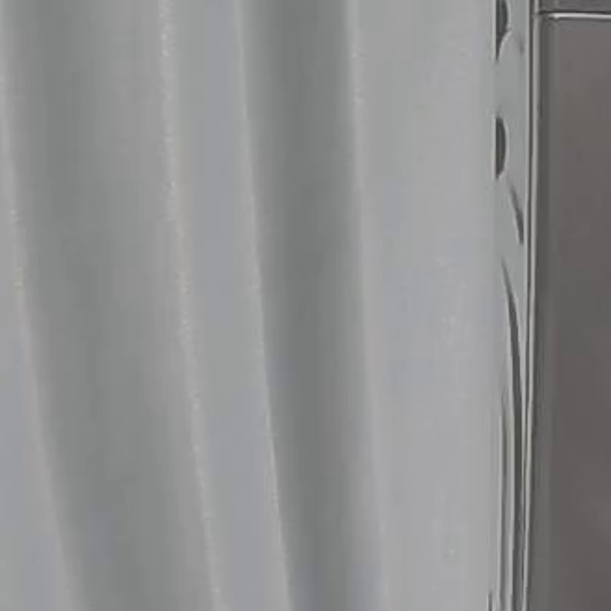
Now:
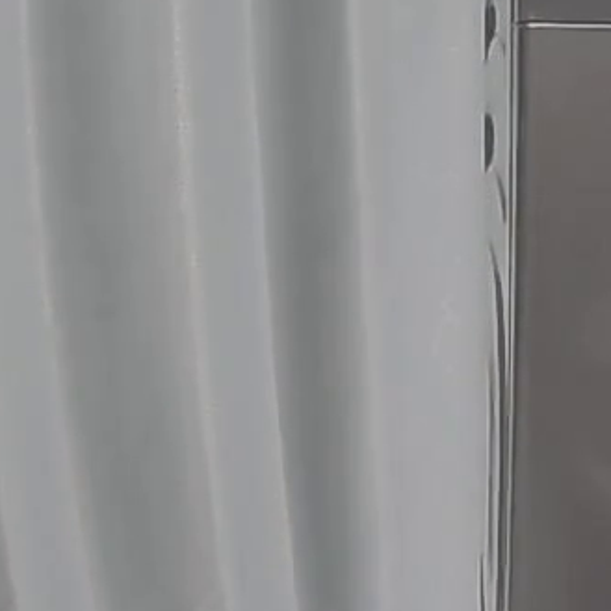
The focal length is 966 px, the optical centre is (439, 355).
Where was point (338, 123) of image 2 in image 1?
[337, 127]
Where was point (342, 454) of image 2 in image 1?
[341, 480]
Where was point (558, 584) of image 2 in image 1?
out of view
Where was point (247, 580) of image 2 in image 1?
out of view
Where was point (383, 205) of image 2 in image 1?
[385, 215]
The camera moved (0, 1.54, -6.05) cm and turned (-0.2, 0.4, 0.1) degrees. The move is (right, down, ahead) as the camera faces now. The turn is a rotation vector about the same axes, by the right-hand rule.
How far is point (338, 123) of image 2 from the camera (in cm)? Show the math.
Same point in image 1: (337, 127)
Lens distortion: small
With the camera's turn undone = (337, 127) rotated by (0.2, -0.4, -0.1) degrees = (330, 123)
Parallax in x = 330 - 338 = -8 px, too small to triangulate
Depth ≈ 86.0 cm
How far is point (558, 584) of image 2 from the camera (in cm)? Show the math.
Same point in image 1: out of view, so can't triangulate
Depth ≈ 46.4 cm
